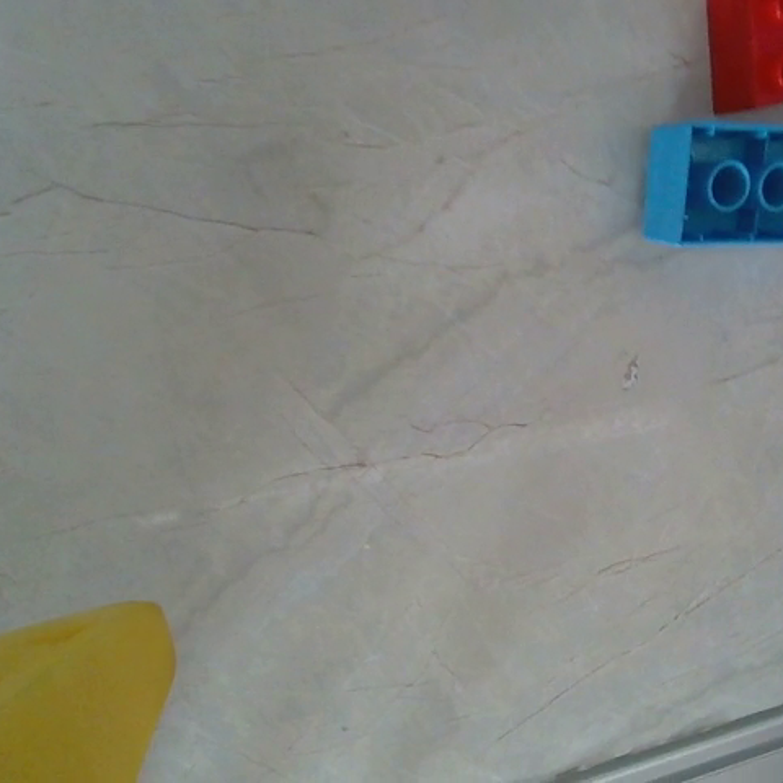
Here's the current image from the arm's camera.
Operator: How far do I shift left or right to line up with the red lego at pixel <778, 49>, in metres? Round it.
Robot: 0.08 metres to the right.
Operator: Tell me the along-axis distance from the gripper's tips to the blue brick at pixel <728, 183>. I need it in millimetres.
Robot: Roughly 114 millimetres.
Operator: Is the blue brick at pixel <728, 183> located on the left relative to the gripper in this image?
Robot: No.
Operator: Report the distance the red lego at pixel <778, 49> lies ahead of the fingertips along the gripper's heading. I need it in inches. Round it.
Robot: Roughly 5 inches.
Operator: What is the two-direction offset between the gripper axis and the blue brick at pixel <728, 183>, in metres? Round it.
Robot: 0.07 metres to the right; 0.05 metres up.
